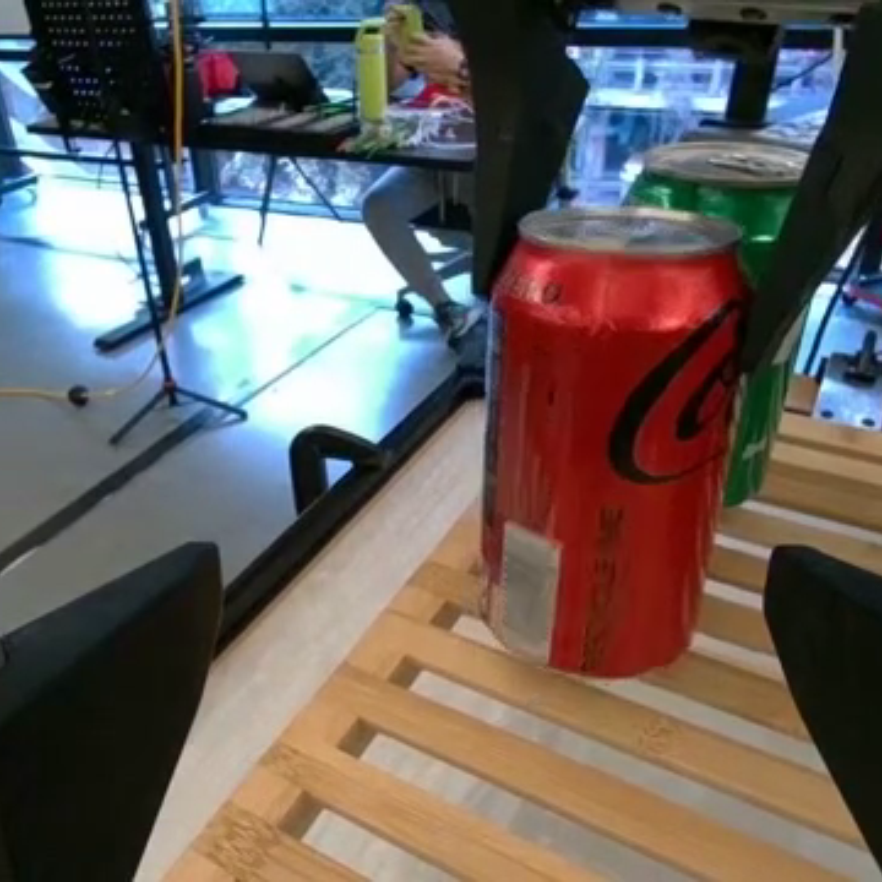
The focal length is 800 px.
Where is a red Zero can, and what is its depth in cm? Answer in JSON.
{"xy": [621, 295], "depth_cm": 17.2}
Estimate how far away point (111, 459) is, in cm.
226.8
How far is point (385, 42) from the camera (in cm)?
220.2
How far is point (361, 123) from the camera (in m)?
2.140
